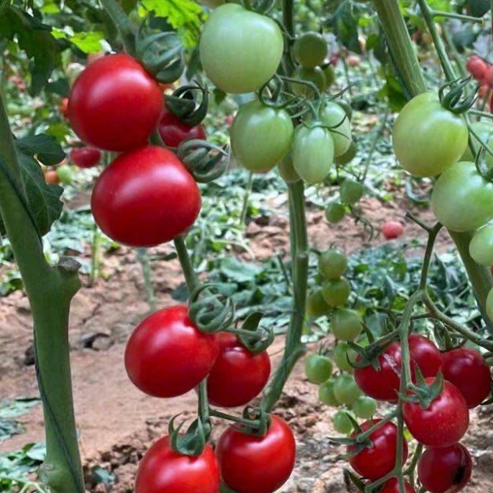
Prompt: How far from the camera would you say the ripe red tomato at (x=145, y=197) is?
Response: Somewhere near 0.472 m.

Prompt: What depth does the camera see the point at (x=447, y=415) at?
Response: It's 0.571 m away.

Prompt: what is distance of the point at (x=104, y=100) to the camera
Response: 0.464 m.

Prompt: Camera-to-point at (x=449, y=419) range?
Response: Its depth is about 0.571 m.

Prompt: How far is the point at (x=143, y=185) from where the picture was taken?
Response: That's 0.472 m.

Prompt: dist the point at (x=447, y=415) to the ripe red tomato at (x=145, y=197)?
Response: About 0.175 m apart.

